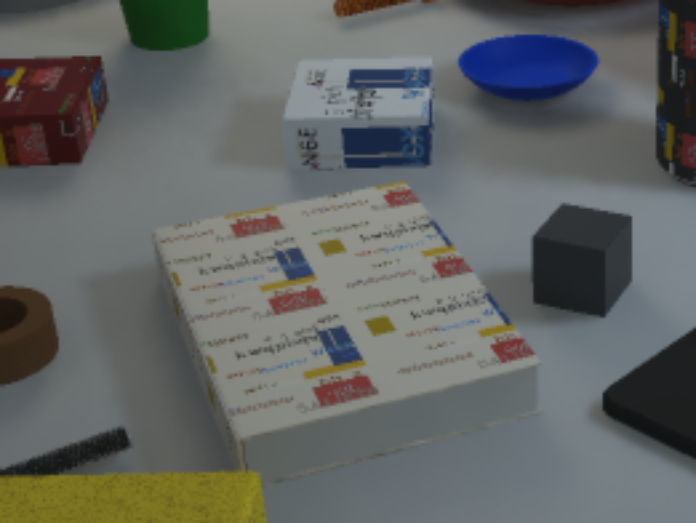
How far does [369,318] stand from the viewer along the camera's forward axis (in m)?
0.63

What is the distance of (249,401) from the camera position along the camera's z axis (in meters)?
0.59

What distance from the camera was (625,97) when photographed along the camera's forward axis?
2.863 ft

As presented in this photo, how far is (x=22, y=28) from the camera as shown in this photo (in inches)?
40.65

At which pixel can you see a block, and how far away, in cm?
(582, 260), 65.4 cm

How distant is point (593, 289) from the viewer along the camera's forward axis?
25.92 inches
